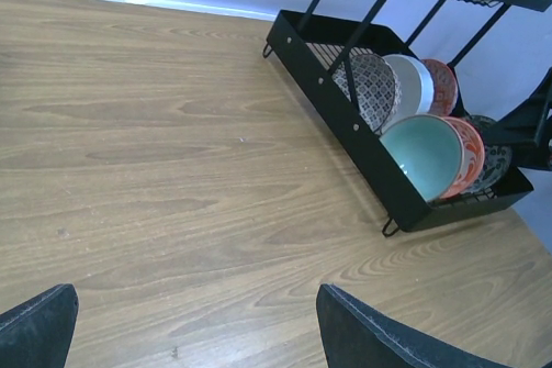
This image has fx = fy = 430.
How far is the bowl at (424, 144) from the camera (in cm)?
58.8
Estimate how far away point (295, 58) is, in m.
0.66
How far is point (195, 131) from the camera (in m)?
0.55
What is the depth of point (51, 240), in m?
0.39
